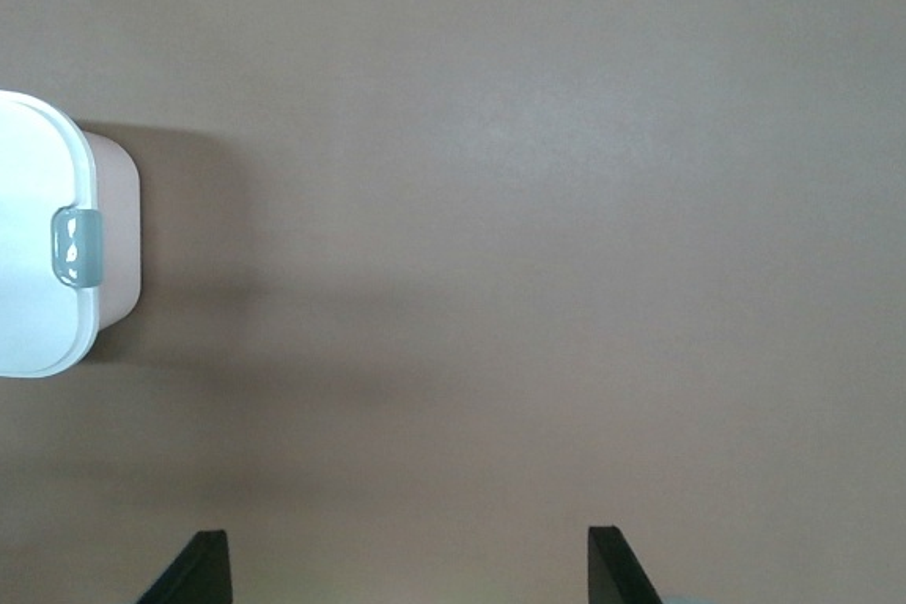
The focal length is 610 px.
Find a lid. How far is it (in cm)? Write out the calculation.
Location: (22, 219)
Opposite edges: (22, 95), (22, 376)
Size in the image = 376 − 95 = 281 px
True size ≈ 23.7 cm
Distance from the camera = focal length × true size ÷ size in the image = 610 × 23.7 ÷ 281 = 51.4 cm
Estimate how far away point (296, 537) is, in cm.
71.9
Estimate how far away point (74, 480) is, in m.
0.71
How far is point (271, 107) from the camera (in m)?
0.62
